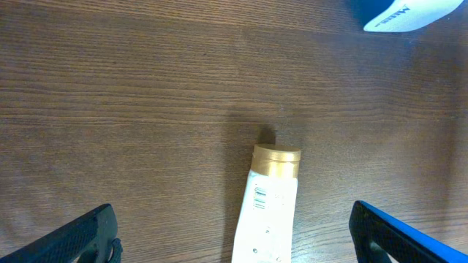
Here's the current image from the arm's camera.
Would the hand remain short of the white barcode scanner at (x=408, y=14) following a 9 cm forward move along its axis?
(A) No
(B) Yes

B

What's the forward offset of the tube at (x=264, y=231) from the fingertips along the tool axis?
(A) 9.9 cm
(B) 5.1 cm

A

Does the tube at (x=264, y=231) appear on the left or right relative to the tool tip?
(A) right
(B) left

A

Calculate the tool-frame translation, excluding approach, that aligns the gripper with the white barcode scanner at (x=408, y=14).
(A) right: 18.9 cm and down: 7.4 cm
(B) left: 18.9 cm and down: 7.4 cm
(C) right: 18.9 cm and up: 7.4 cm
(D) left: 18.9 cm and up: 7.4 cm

C

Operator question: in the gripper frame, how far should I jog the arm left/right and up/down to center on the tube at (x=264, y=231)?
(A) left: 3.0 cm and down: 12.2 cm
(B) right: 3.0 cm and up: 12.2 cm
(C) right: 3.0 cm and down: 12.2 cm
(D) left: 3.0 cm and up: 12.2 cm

C

